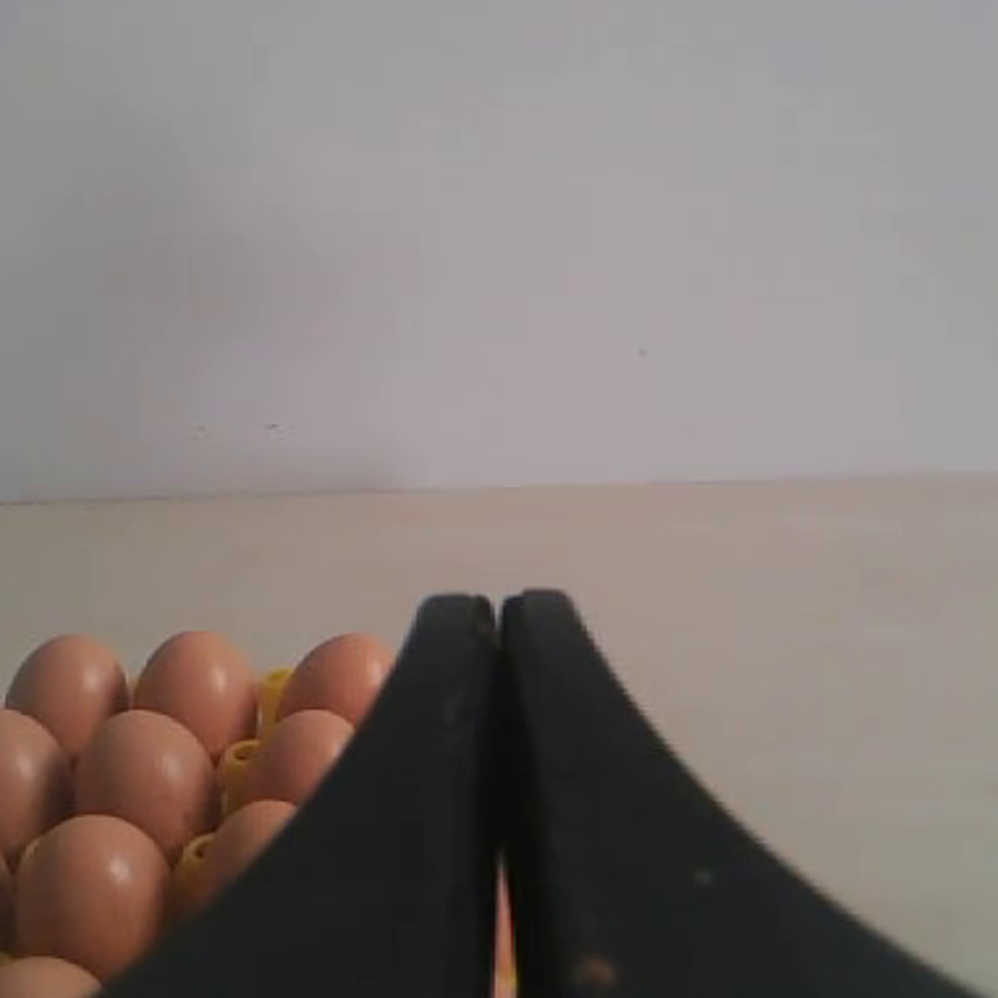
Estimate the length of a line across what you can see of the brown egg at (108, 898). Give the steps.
Real size: about 4.2 cm
Opposite edges: (17, 870), (164, 916)
Size in pixels = sqrt((164 - 17)^2 + (916 - 870)^2) = 154 px
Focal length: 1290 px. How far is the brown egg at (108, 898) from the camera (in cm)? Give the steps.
Depth = focal length * real size / size in pixels = 1290 * 4.2 / 154 = 35.2 cm
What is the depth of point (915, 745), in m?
0.499
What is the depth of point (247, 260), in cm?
68.6
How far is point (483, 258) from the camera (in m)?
0.684
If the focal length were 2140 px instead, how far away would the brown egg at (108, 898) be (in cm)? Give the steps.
Depth = focal length * real size / size in pixels = 2140 * 4.2 / 154 = 58.4 cm
